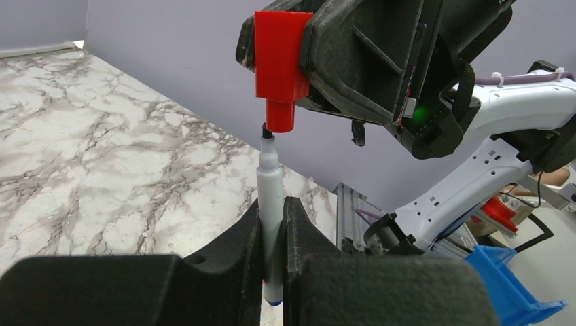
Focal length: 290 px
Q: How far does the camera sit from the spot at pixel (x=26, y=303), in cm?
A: 3.0 cm
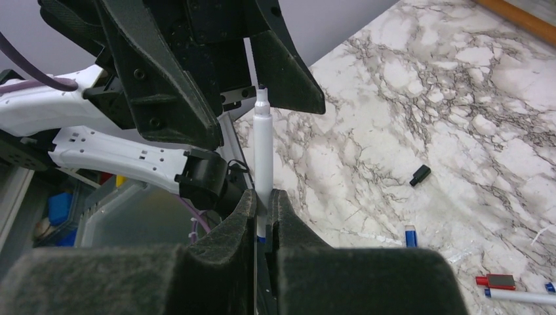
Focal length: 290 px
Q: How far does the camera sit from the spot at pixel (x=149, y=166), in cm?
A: 44.2 cm
